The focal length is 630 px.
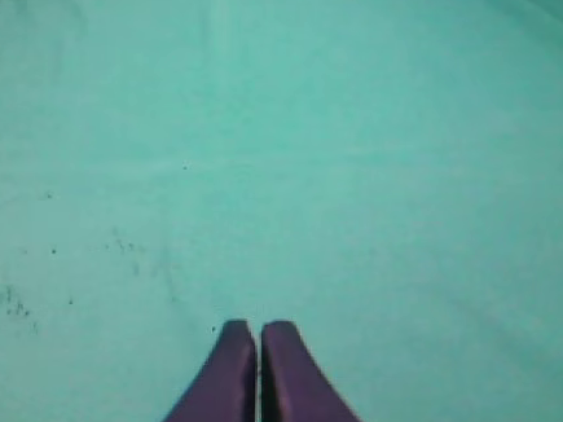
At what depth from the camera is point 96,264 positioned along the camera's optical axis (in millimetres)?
341

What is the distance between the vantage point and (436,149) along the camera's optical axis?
1.247ft

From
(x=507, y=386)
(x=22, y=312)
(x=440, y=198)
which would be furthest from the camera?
(x=440, y=198)

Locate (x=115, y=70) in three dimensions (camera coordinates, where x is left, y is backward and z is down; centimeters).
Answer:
(13.5, -50.9, -11.5)

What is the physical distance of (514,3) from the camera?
19.92 inches

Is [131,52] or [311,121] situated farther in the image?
[131,52]

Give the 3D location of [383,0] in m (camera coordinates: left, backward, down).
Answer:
(-0.088, -0.542, -0.181)

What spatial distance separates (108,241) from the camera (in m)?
0.354

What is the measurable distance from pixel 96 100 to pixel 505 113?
0.291 m

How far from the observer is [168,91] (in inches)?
18.62

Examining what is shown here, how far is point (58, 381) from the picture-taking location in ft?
0.941

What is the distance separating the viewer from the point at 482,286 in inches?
11.85

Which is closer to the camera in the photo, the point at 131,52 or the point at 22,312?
the point at 22,312

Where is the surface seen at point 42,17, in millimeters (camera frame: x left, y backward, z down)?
(236, -611, -190)

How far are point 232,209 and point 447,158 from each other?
0.128 metres

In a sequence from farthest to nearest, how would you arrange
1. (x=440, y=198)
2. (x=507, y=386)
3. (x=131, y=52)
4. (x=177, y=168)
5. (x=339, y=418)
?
(x=131, y=52)
(x=177, y=168)
(x=440, y=198)
(x=507, y=386)
(x=339, y=418)

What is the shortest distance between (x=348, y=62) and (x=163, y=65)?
0.150 meters

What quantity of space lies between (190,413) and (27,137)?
409 mm

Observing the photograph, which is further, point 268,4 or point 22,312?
point 268,4

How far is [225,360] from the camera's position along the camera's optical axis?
0.095 m

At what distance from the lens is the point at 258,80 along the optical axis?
468mm

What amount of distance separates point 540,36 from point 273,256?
0.274 m

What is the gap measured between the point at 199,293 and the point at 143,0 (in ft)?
1.303
